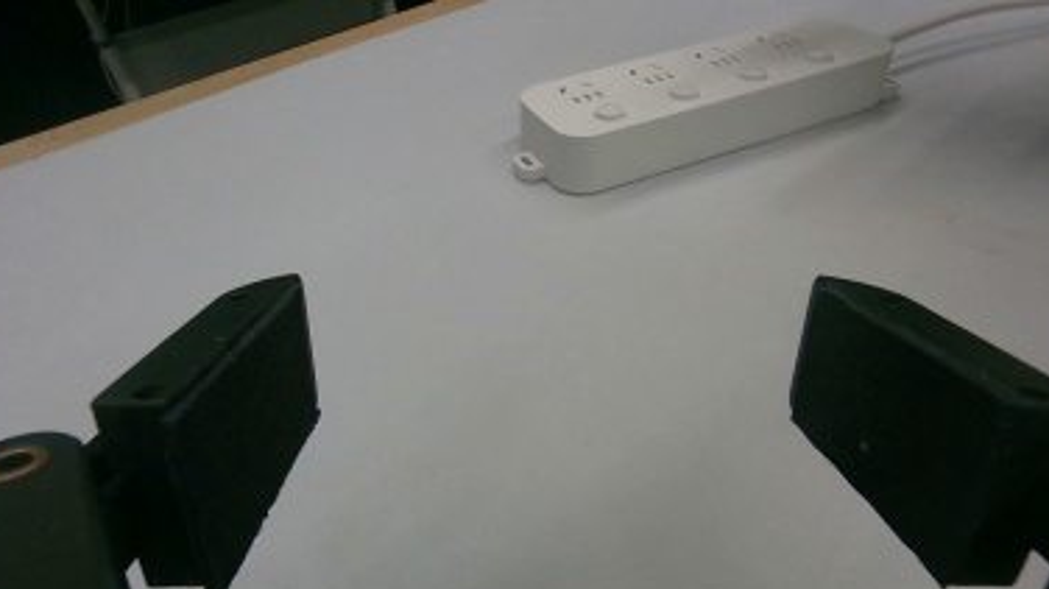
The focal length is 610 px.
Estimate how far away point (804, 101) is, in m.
0.316
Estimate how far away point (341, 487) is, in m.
0.193
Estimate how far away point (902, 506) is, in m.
0.082
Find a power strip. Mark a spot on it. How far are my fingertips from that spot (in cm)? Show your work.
Where the fingertips would meet: pixel (564, 346), depth ~ 11.2 cm
Power strip: pixel (640, 118), depth ~ 28.6 cm
Forward = object depth - fingertip depth = 28.6 - 11.2 = 17.4 cm
Right of the fingertips ~ 5.1 cm
Down from the fingertips ~ -10.5 cm
Straight-line distance = sqrt(forward**2 + right**2 + down**2) = sqrt(17.4**2 + 5.1**2 + (-10.5)**2) = 21.0 cm
